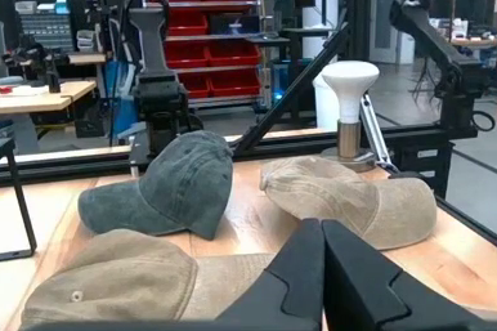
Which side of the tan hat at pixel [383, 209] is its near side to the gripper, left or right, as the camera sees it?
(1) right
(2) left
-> (2)
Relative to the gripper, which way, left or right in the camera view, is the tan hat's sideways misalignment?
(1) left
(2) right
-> (2)
